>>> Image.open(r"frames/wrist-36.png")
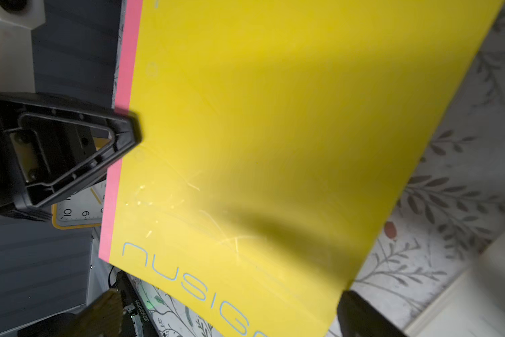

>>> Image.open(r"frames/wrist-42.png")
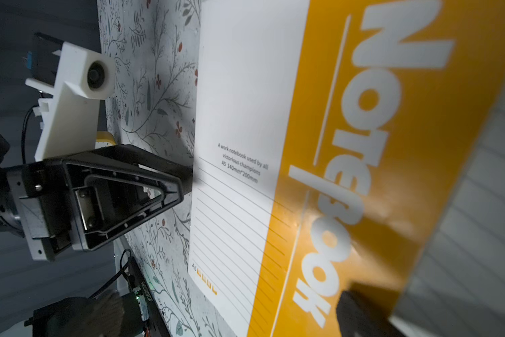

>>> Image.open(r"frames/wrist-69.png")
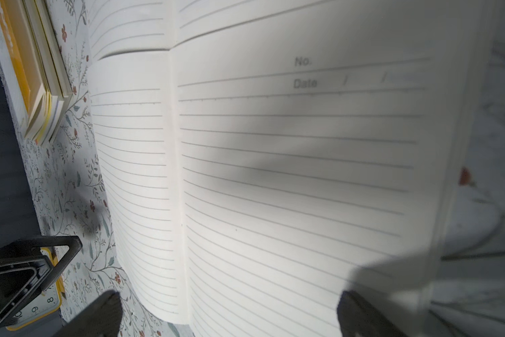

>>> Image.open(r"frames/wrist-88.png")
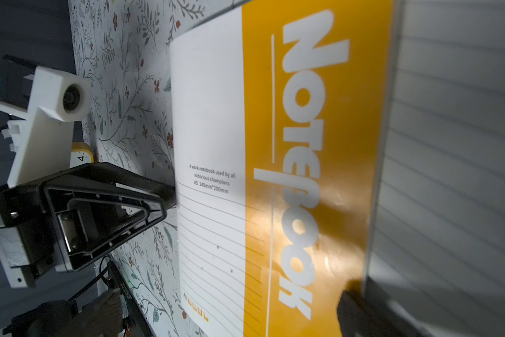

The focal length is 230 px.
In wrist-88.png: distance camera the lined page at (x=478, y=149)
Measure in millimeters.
Approx. 65 mm

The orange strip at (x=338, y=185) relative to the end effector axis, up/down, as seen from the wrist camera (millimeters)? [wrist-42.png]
Up by 42 mm

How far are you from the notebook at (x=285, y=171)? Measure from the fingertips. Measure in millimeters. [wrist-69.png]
Approx. 60 mm

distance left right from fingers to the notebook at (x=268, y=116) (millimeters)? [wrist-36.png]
Right by 15 mm

